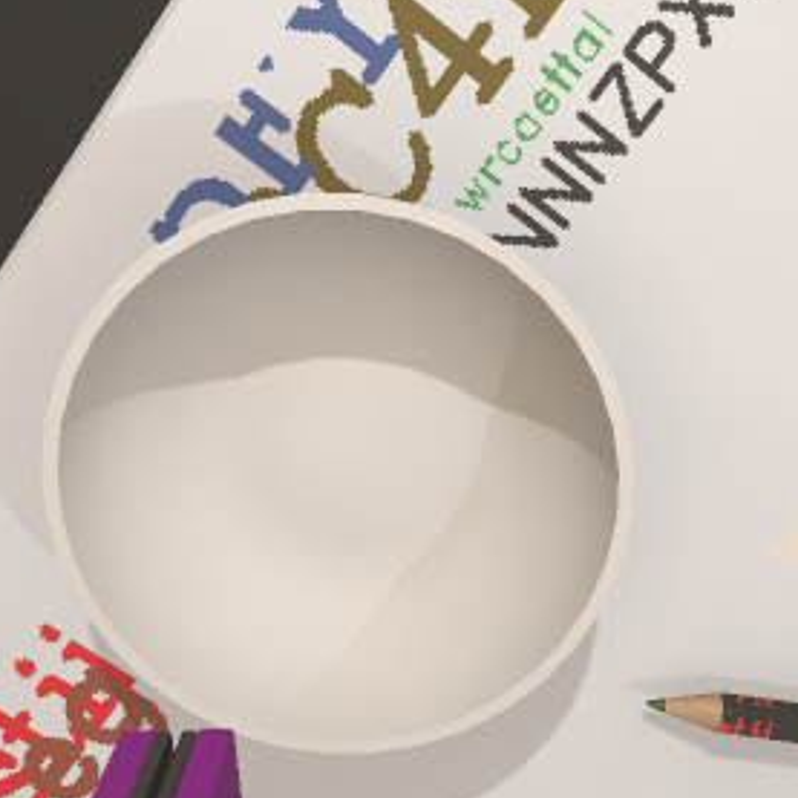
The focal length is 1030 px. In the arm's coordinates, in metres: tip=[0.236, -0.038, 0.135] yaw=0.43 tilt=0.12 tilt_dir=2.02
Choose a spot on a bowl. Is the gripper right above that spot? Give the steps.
Bowl: at (338, 473)
Going straight down, the gripper lands at: (332, 437)
Error right in the picture ≈ 0.001 m
Error up in the picture ≈ -0.009 m
Picture right, in the arm's axes = (cos(yaw), sin(yaw)) = (cos(0.43), sin(0.43)) = (0.909, 0.417)
Picture up, in the arm's axes = (-sin(yaw), cos(yaw)) = (-0.417, 0.909)
Move = error right × picture right + error up × picture up = 0.001 × (0.909, 0.417) + (-0.009) × (-0.417, 0.909) = (0.005, -0.008) m
Goal = tip + move = (0.236, -0.038) + (0.005, -0.008) = (0.241, -0.046) m
Distance to move = √(0.005² + (-0.008)²) = 0.009 m
Lined up (within 0.02 m)? 0.009 < 0.02, so yes
